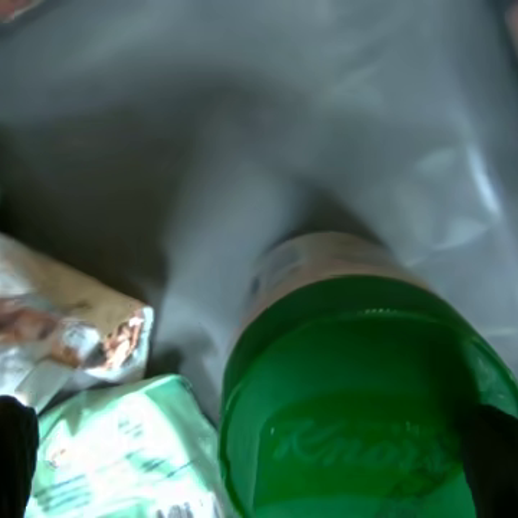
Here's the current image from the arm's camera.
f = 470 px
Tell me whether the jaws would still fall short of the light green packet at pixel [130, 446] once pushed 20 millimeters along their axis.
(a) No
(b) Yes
b
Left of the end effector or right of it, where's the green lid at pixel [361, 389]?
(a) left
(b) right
b
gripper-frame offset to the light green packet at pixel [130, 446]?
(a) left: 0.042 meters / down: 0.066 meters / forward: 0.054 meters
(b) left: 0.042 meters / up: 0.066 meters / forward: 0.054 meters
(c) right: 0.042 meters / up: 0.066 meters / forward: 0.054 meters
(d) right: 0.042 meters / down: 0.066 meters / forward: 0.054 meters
a
